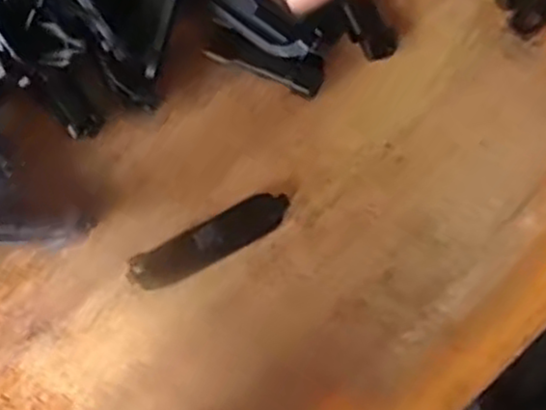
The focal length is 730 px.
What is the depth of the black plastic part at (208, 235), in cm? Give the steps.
Edges: (131, 282), (290, 199)
True size ≈ 7.7 cm
Size in the image = √((290 − 131)² + (282 − 199)²) = 179 px
Depth = focal length × true size ÷ size in the image = 730 × 7.7 ÷ 179 = 31.4 cm
